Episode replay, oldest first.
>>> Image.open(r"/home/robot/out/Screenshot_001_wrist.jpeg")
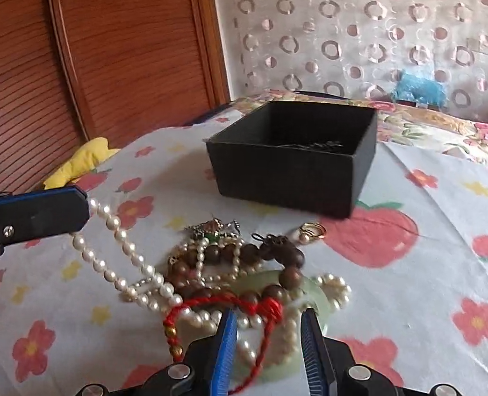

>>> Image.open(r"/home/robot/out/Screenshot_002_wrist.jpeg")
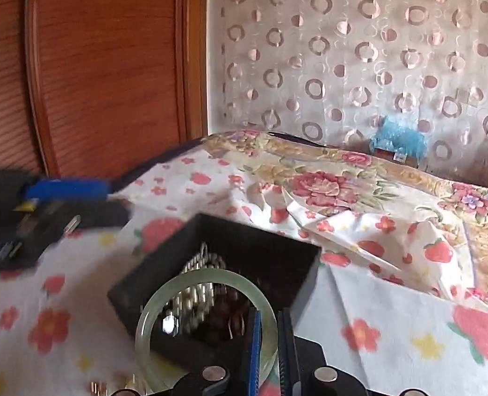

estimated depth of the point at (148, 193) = 86.6 cm
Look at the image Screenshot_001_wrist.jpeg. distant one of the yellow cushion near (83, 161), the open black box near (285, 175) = The yellow cushion
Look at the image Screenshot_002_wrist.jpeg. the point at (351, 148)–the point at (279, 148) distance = 86.2 cm
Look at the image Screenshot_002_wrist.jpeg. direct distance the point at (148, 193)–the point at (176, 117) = 58.3 cm
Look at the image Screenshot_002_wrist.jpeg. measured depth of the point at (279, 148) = 135.8 cm
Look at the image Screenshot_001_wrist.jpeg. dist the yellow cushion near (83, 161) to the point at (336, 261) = 64.5 cm
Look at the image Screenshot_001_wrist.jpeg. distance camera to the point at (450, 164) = 26.7 cm
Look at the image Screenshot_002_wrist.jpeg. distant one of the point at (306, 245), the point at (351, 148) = The point at (351, 148)
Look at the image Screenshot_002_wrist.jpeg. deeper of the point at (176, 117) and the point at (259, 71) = The point at (259, 71)
